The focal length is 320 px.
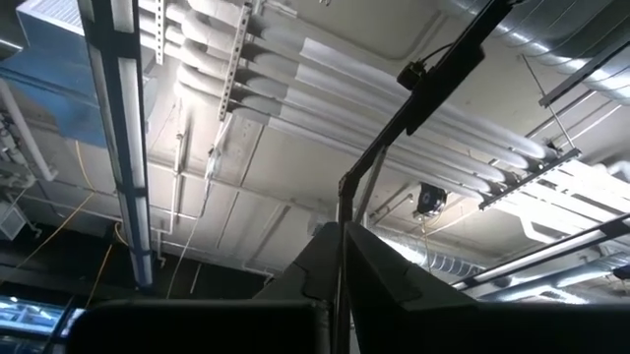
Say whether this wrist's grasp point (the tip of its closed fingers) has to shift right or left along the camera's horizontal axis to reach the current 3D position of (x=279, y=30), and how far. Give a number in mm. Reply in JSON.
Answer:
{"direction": "left", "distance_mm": 203}

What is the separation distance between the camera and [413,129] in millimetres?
792

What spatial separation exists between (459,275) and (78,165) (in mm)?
4264

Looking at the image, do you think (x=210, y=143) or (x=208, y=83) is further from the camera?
(x=210, y=143)

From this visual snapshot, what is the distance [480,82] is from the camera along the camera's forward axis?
80.31 inches

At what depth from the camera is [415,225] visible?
3.556 meters

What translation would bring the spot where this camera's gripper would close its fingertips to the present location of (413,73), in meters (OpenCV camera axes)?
(0.205, -0.257, 0.598)

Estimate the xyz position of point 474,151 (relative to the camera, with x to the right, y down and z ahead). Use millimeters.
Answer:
(1157, -207, 2329)

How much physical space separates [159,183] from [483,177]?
10.335 ft

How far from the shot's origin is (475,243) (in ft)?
11.985

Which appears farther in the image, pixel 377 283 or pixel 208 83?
pixel 208 83

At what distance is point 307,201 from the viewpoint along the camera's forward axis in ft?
11.148

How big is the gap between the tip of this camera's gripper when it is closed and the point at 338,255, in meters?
0.032

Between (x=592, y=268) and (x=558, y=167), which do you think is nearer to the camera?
(x=558, y=167)

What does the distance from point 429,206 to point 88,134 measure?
2.890 metres

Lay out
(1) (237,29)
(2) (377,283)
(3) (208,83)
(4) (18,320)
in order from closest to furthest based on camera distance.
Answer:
(2) (377,283) < (1) (237,29) < (3) (208,83) < (4) (18,320)

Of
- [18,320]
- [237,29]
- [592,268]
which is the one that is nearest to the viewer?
[237,29]

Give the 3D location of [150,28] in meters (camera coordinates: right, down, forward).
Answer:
(-0.980, -0.894, 1.856)

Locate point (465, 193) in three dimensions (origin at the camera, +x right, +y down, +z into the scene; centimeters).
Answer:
(115.3, 10.2, 247.7)

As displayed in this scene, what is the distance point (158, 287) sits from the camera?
14.524 feet

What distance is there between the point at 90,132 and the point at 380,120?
1.979 metres

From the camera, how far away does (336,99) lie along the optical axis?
1.896 m

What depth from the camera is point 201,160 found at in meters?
3.129

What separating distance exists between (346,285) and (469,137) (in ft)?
7.173

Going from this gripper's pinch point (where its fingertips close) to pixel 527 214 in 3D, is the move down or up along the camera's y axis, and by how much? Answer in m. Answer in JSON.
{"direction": "down", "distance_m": 0.272}

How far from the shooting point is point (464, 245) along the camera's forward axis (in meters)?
3.716

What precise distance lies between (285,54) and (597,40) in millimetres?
1459
